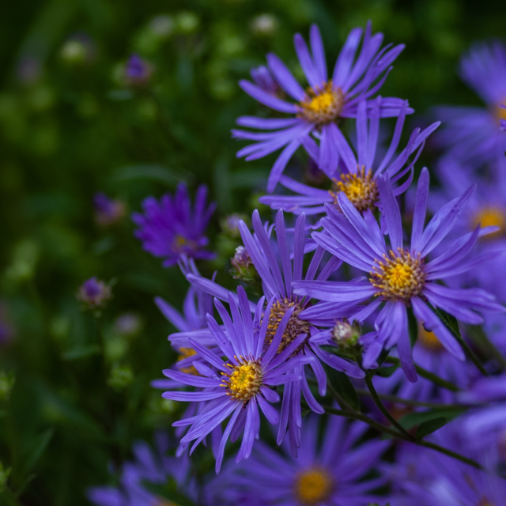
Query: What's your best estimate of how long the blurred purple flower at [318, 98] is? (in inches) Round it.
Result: 2 in
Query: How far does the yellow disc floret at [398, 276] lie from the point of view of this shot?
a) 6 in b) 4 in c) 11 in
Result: a) 6 in
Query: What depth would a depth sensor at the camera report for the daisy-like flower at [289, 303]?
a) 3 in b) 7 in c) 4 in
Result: b) 7 in
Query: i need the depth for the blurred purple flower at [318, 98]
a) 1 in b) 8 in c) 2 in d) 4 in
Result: b) 8 in
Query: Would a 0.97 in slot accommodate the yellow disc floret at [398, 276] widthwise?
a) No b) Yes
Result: b) Yes
